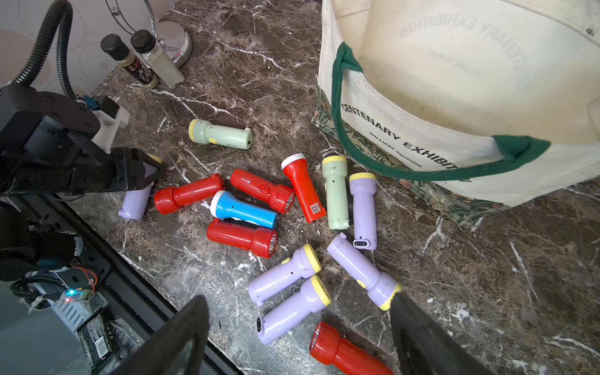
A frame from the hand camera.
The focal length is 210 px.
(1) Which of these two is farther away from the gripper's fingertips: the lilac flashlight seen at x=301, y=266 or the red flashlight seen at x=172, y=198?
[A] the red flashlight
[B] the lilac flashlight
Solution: A
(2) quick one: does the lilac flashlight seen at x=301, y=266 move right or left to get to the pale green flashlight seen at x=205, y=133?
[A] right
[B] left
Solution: B
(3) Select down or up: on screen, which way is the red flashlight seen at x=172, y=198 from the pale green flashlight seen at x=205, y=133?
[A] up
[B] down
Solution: B
